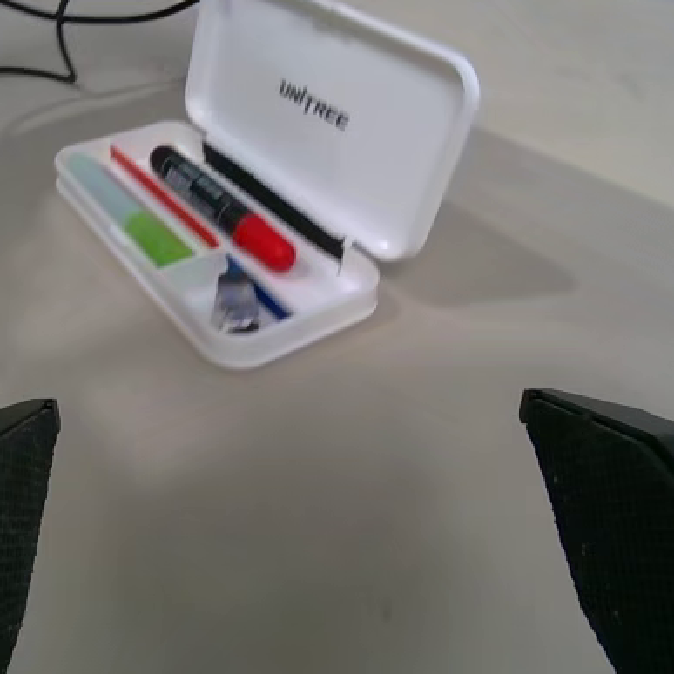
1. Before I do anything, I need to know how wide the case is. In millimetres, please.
152 millimetres.
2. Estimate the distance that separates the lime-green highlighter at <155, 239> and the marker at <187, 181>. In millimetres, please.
49 millimetres.
